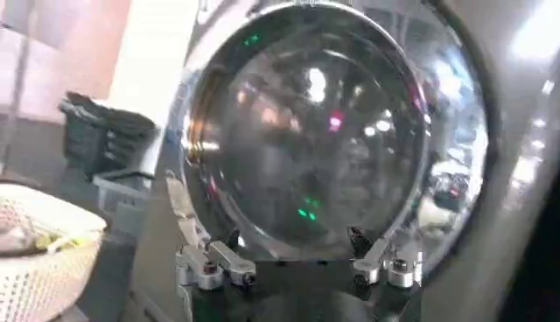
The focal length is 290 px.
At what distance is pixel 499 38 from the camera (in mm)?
337

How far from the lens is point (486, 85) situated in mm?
339

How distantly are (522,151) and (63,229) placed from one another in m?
0.985

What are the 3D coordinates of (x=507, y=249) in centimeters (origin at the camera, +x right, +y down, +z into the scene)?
(26.1, 9.7, 33.3)

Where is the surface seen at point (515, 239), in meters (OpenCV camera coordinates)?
(0.270, 0.084, 0.333)

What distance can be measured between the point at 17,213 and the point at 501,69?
3.610 feet

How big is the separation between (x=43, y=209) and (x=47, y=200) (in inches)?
1.06

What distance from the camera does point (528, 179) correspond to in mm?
325

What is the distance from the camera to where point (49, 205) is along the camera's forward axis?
2.547 feet

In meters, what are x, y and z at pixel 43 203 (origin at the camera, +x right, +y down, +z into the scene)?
(-0.654, 0.100, 0.780)

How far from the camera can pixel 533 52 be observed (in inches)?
12.60

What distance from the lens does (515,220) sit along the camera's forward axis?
0.331m

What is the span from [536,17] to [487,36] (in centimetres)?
4.5

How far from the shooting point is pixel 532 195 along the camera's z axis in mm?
326

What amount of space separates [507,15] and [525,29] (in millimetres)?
26

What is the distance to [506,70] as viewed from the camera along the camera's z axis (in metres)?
0.331

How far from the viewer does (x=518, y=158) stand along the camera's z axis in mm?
326
